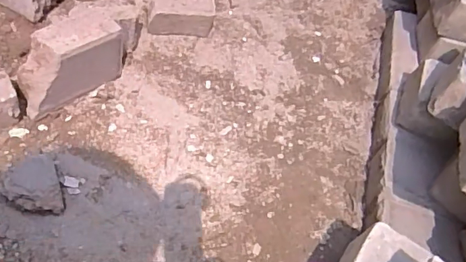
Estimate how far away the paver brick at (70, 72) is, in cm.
68.3
